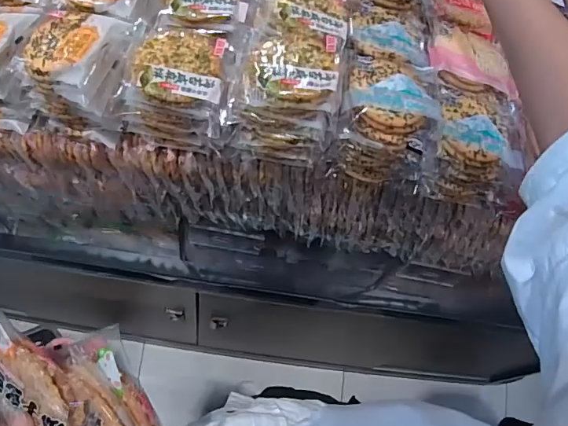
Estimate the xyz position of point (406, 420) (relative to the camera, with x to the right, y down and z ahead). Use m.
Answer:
(0.072, 0.116, 0.253)

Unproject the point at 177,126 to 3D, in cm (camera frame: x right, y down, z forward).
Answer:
(-9.2, -7.7, 41.6)

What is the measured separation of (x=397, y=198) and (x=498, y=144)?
127 mm

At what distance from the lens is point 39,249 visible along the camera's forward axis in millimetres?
768

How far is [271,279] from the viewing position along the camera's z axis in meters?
0.750

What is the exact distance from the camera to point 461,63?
436mm

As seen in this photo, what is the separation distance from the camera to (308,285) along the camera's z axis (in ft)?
2.476

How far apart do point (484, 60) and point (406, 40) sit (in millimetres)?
82

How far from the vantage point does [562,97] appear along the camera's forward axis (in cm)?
28.7

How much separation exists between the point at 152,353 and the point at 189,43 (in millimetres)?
1196

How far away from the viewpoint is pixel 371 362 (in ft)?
4.306

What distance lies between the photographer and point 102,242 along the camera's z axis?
70.6 centimetres

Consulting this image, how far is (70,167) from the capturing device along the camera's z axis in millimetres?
478

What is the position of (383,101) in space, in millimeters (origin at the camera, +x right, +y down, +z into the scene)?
(83, -94, 395)

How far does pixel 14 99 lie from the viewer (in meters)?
0.398
